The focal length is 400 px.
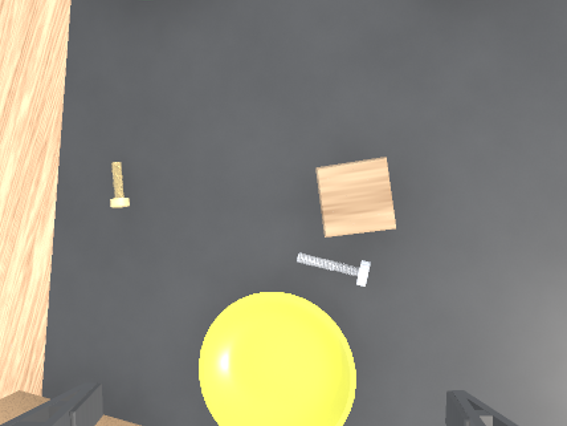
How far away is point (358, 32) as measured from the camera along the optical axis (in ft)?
0.789

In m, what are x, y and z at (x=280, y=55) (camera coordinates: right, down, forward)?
(-0.002, -0.100, 0.252)

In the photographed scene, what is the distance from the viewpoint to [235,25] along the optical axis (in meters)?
0.260

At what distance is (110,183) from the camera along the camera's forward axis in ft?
0.920

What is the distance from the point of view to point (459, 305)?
225mm

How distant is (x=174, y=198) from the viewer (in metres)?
0.269

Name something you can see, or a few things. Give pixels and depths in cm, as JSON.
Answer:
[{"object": "bolt", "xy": [338, 267], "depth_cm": 23.3}, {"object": "cube", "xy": [355, 197], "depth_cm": 20.3}, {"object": "bowl", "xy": [277, 374], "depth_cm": 24.6}]

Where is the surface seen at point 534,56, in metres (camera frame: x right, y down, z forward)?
(0.141, -0.088, 0.216)

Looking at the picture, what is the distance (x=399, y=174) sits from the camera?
0.766 feet

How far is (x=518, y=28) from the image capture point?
0.218 metres

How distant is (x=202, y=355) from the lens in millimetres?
244
